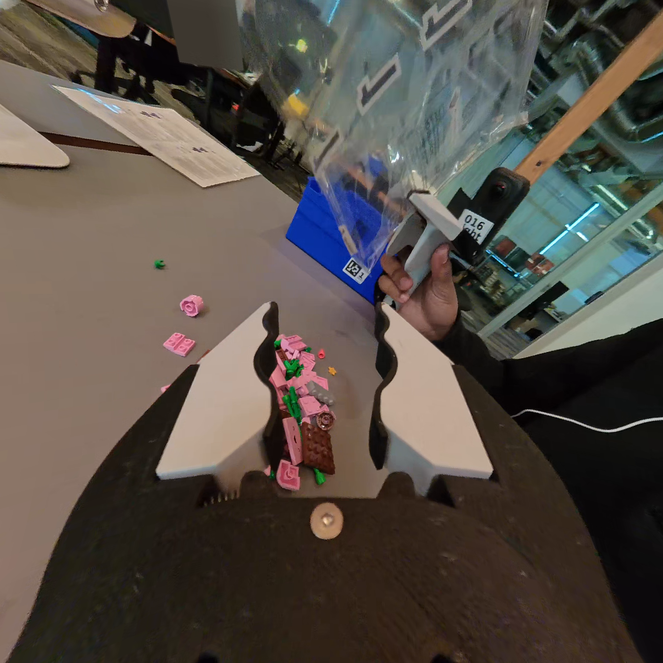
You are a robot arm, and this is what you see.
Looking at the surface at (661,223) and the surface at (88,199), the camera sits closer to the surface at (88,199).
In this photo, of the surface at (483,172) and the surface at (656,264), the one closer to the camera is the surface at (656,264).
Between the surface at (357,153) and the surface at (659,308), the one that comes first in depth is the surface at (357,153).
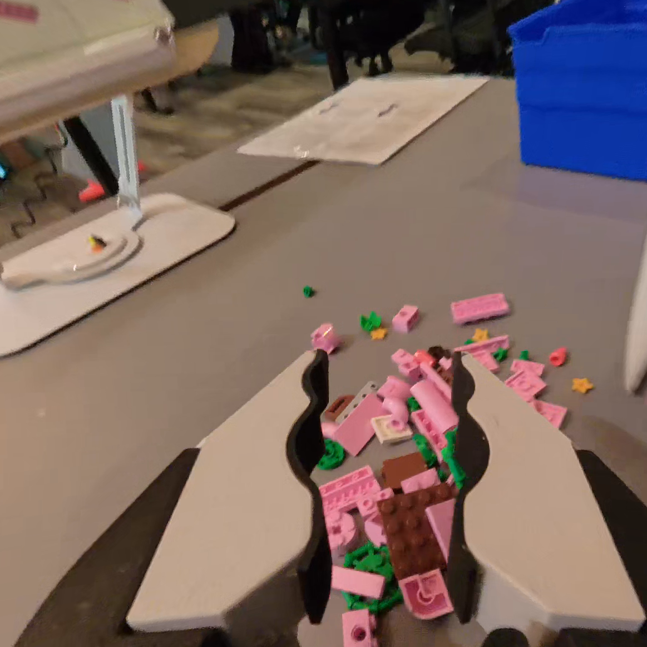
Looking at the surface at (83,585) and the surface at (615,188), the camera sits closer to the surface at (83,585).
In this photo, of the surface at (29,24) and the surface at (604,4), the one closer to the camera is the surface at (29,24).
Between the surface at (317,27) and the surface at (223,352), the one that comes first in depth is the surface at (223,352).
